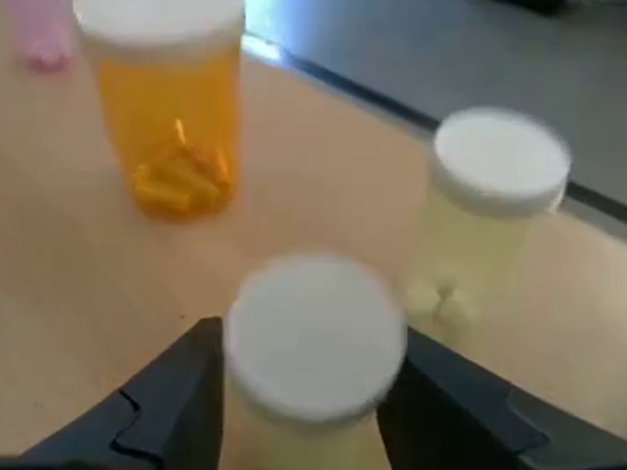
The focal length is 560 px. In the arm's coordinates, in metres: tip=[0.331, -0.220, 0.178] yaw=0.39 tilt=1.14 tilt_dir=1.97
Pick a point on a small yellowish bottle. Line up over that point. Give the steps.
Small yellowish bottle: at (314, 362)
Spot straight below the gripper: (304, 340)
Error right in the image ≈ 0.000 m
Error up in the image ≈ -0.015 m
Image right, in the arm's axes = (cos(yaw), sin(yaw)) = (cos(0.39), sin(0.39)) = (0.925, 0.380)
Image up, in the arm's axes = (-sin(yaw), cos(yaw)) = (-0.380, 0.925)
Move = error right × image right + error up × image up = 0.000 × (0.925, 0.380) + (-0.015) × (-0.380, 0.925) = (0.006, -0.014) m
New position = tip + move = (0.331, -0.220) + (0.006, -0.014) = (0.337, -0.234) m
Length of the move = √(0.006² + (-0.014)²) = 0.015 m
Already lined up (within 0.02 m)? 0.015 < 0.02, so yes
